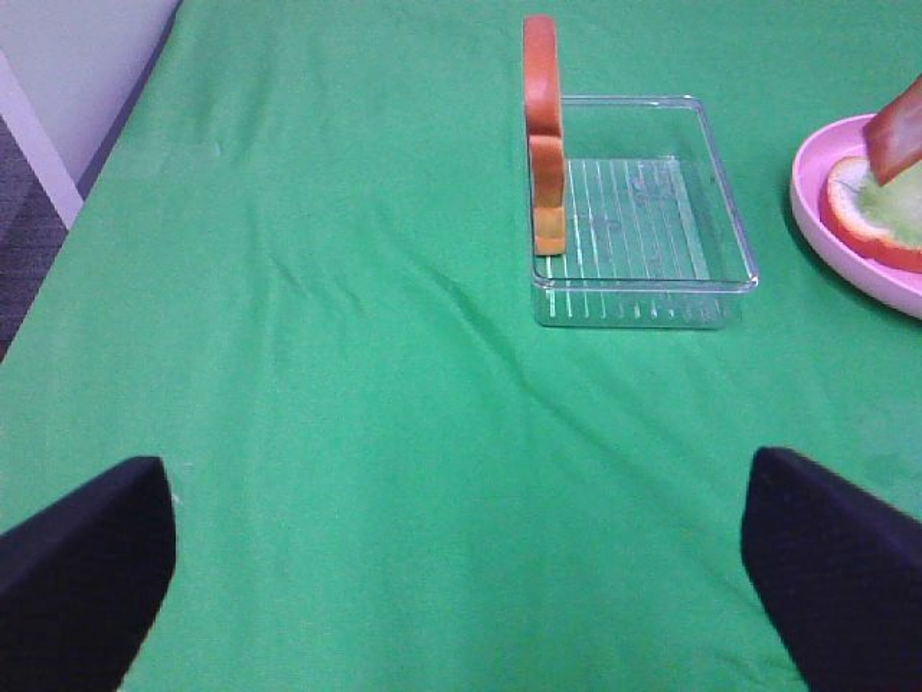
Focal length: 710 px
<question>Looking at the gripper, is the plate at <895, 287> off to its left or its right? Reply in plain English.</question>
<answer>Right.</answer>
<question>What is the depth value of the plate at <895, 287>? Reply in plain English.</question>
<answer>Looks like 442 millimetres.</answer>
